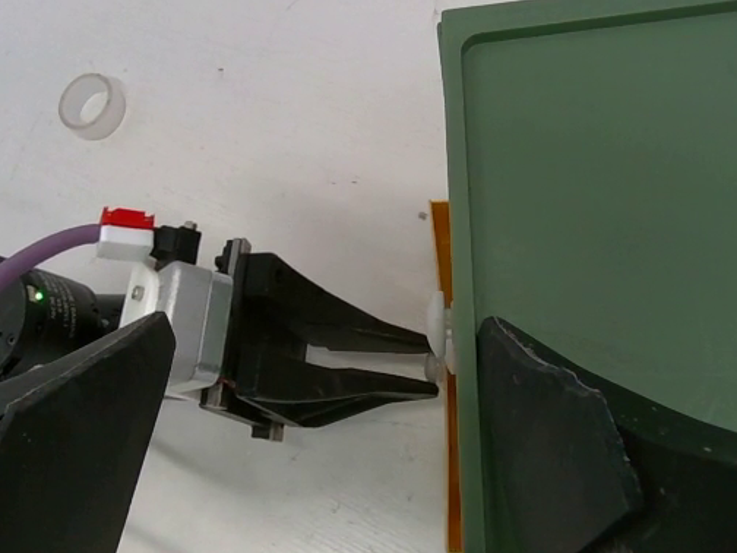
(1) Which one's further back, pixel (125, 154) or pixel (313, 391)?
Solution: Pixel (125, 154)
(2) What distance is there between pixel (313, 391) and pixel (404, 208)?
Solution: Approximately 0.169 metres
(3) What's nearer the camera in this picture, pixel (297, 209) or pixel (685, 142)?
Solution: Pixel (685, 142)
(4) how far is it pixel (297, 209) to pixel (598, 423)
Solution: Approximately 0.345 metres
